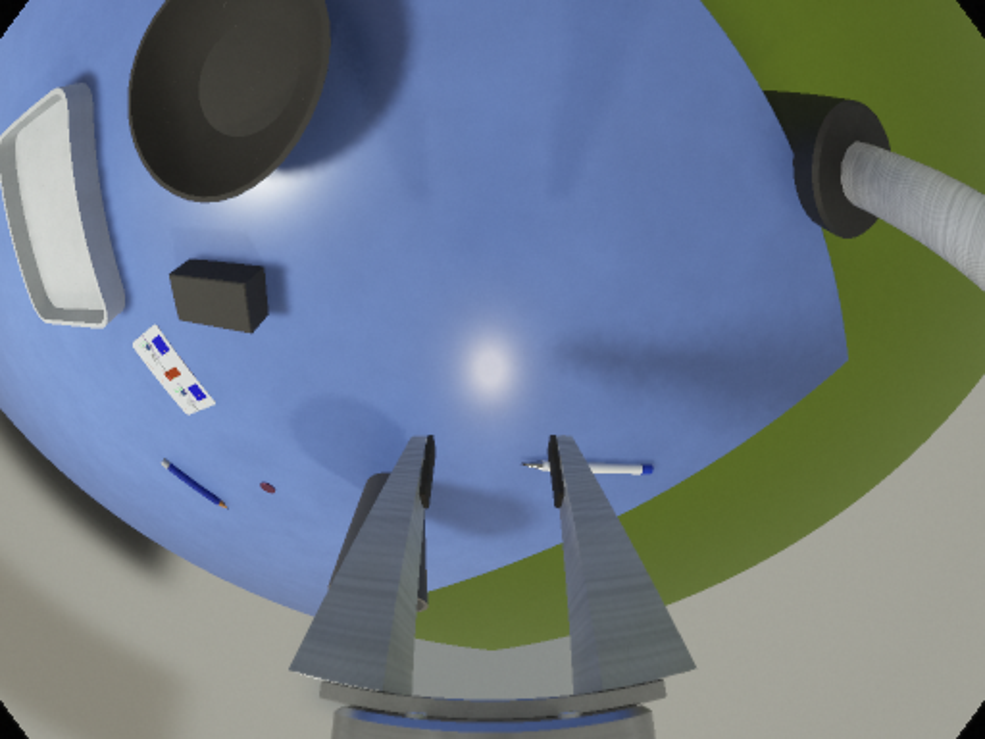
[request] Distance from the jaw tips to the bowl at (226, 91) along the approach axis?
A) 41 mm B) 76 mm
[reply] B
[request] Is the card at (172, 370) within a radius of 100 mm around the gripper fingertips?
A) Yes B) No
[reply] B
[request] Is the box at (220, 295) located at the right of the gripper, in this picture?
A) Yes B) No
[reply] B
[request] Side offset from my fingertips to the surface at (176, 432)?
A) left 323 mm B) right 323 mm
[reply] A
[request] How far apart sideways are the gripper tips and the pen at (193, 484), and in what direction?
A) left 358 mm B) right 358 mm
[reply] A
